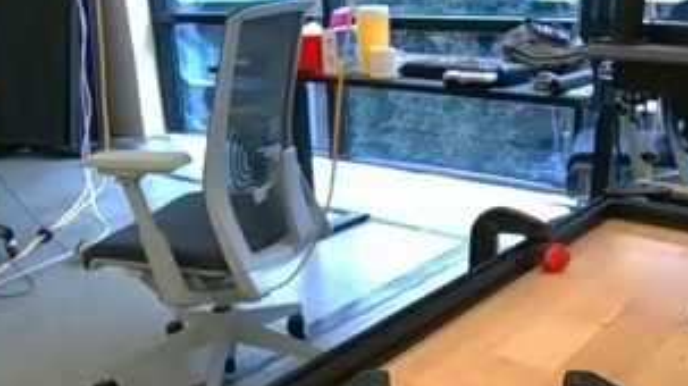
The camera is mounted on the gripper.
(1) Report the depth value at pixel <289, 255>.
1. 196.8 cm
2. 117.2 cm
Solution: 1
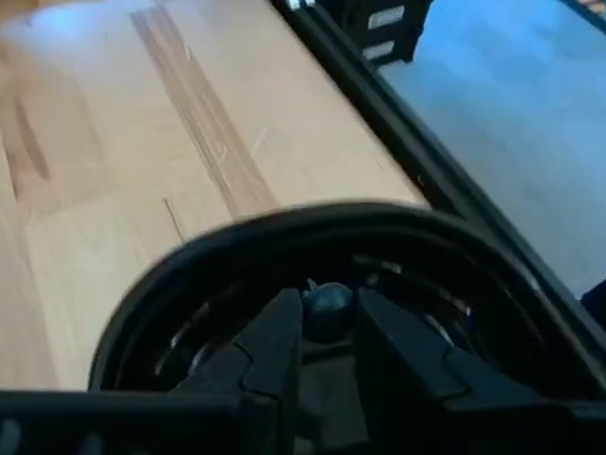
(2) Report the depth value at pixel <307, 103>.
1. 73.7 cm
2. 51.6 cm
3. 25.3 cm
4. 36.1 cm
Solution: 3
